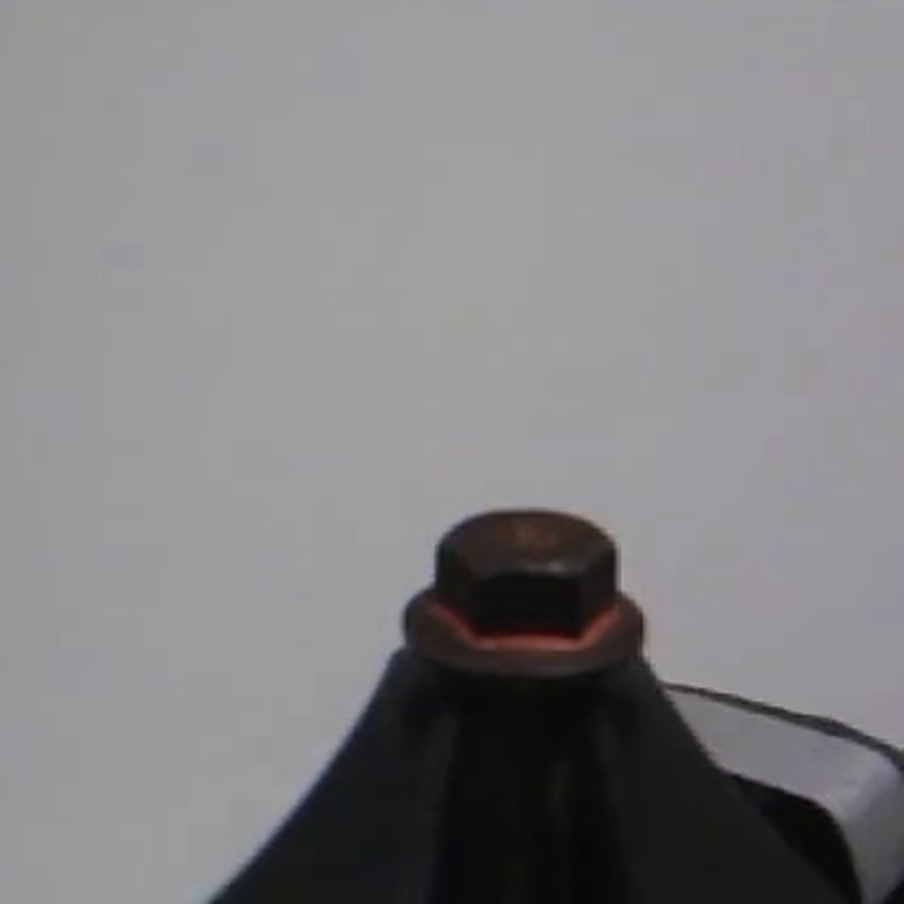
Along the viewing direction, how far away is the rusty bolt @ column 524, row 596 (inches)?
4.1 inches
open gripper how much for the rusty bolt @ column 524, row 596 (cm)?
1.5 centimetres
